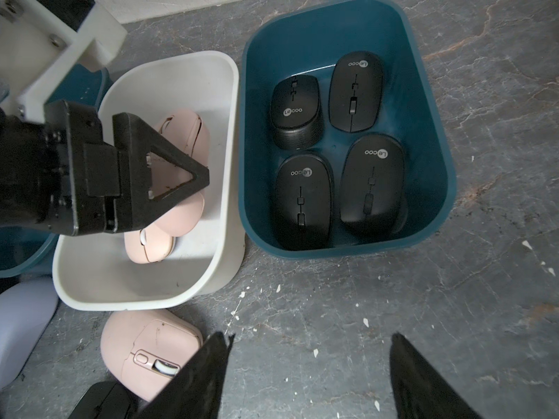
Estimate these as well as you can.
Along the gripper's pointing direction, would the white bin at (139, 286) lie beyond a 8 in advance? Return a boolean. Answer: False
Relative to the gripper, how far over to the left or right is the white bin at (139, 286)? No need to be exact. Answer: Left 7 in
